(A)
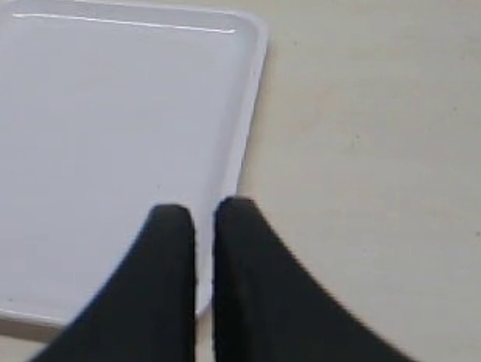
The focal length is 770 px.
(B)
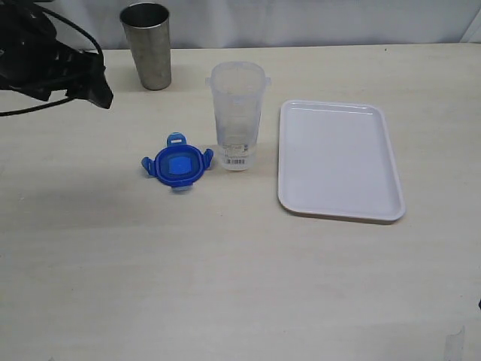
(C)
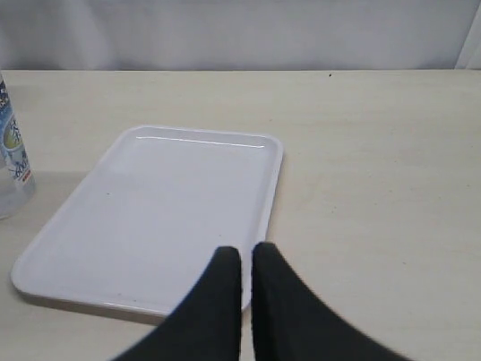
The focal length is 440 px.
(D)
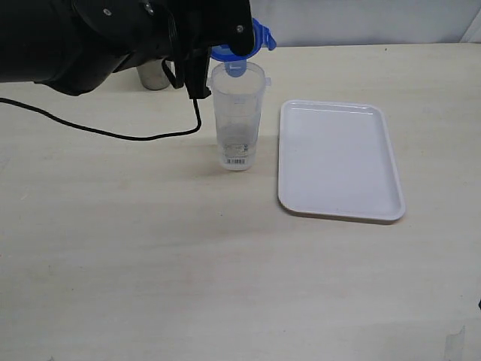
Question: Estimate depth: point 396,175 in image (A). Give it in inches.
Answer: 16.2in, roughly.

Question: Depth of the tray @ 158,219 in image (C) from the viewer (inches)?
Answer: 16.4in, roughly.

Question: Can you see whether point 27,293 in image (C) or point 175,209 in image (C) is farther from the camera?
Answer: It would be point 175,209 in image (C).

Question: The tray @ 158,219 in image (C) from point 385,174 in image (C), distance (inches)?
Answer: That's roughly 9.5in.

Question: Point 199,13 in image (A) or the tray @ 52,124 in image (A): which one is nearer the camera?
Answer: Going with the tray @ 52,124 in image (A).

